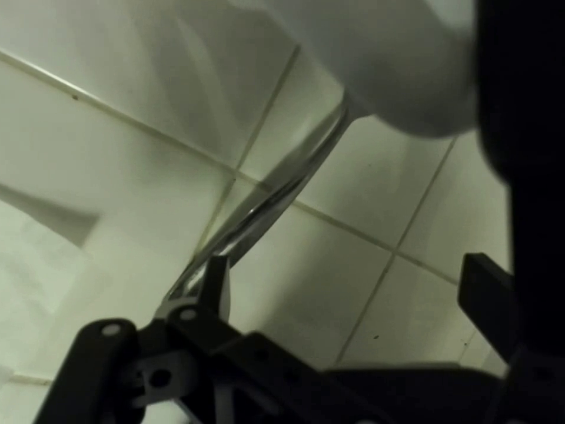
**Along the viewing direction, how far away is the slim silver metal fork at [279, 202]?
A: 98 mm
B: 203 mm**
B

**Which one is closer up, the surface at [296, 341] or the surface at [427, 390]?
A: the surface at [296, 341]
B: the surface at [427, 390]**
B

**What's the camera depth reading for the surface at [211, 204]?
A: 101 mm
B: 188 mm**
B

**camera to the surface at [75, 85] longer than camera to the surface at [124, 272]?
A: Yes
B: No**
B

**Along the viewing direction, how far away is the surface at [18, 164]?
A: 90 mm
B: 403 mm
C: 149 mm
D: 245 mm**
C

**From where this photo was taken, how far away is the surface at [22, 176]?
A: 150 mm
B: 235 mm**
A

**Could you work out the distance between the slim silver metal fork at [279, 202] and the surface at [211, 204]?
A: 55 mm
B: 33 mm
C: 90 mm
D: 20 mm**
B

